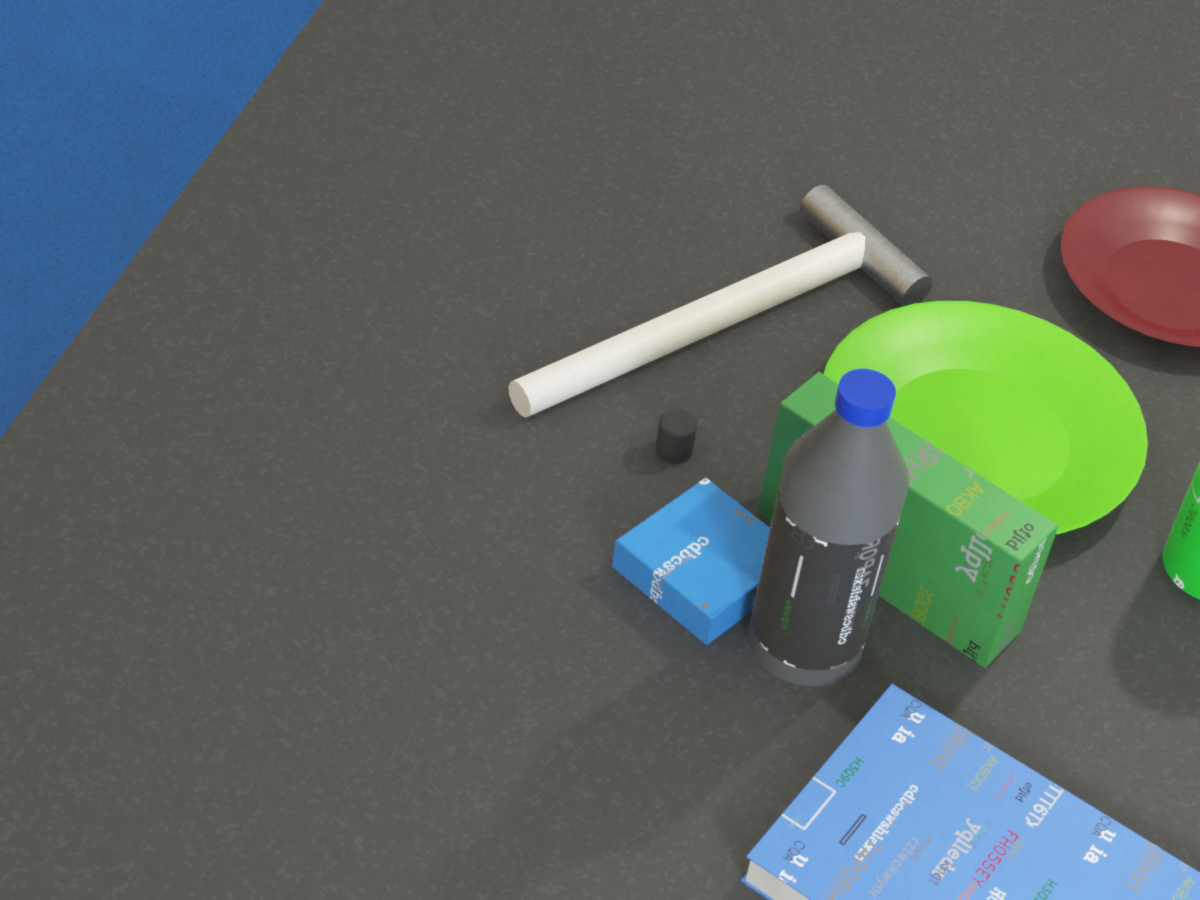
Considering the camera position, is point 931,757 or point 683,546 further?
point 683,546

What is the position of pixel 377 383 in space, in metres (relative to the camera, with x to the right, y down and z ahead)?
(-0.142, -0.043, 1.394)

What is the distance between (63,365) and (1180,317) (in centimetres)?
74.8

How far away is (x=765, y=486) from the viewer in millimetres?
1326

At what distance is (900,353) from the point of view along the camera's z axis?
1438mm

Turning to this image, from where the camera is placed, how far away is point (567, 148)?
5.159 feet

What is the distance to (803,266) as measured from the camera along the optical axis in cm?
146.9

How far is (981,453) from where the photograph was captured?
4.565 feet

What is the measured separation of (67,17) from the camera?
2.651 m

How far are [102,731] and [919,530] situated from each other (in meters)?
0.472

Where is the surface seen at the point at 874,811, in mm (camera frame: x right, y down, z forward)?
(148, 194, 1172)

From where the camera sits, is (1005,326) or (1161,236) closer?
(1005,326)

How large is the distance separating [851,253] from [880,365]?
0.322ft

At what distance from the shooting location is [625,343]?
1.402 metres

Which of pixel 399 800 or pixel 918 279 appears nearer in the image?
pixel 399 800

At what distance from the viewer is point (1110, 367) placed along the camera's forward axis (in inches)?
56.22

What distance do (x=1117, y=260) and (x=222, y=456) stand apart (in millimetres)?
641
